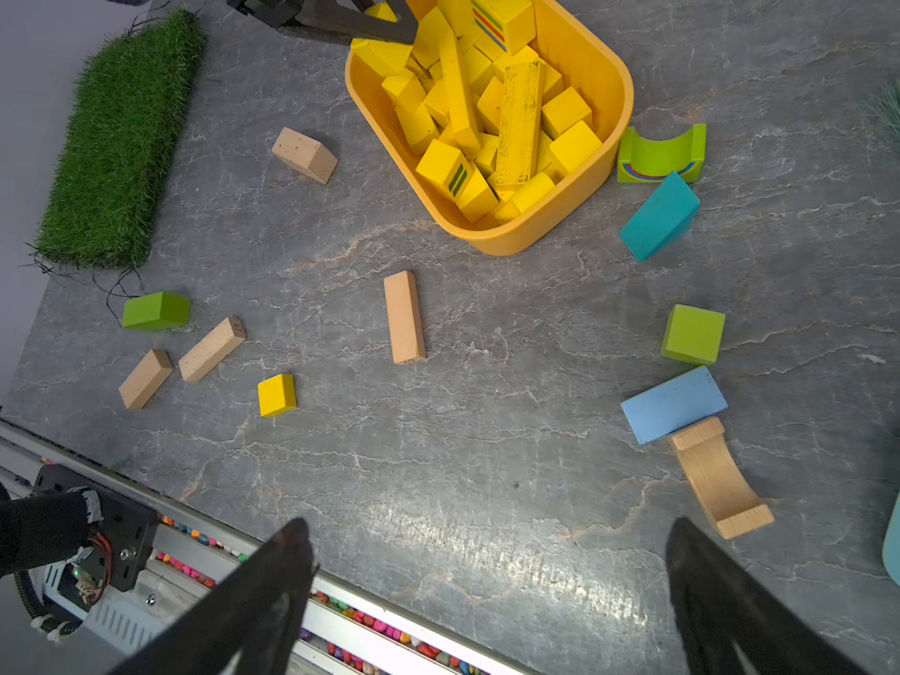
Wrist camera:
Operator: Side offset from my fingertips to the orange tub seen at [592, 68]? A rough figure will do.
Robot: Estimate: 8 cm right.
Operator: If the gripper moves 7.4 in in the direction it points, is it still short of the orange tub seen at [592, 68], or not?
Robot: yep
